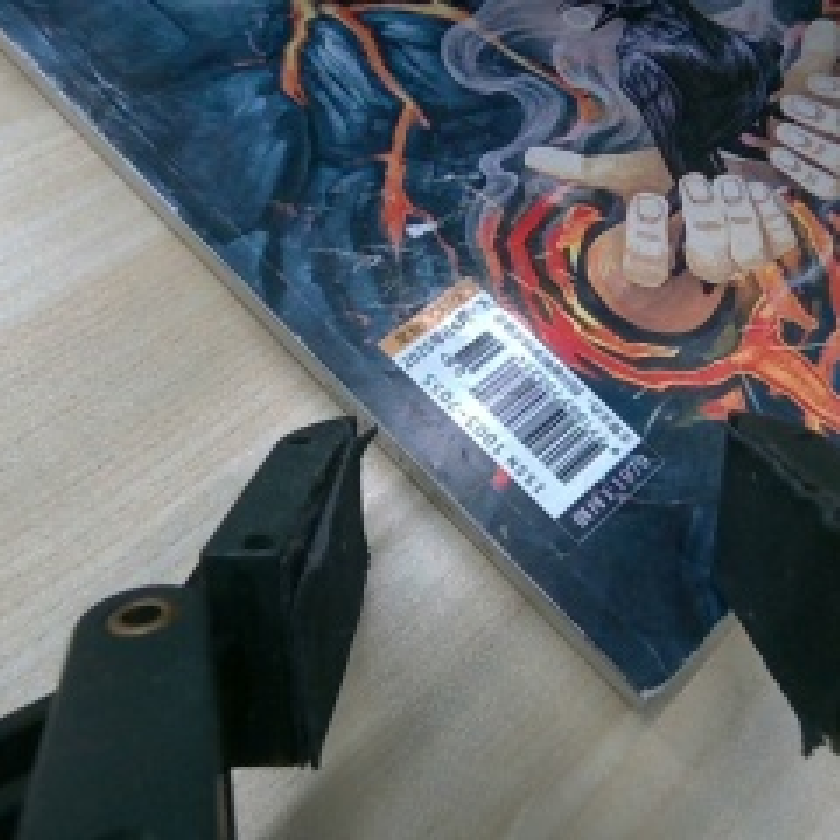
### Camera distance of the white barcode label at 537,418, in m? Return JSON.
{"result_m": 0.122}

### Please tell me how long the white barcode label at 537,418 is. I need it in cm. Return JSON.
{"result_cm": 4.1}

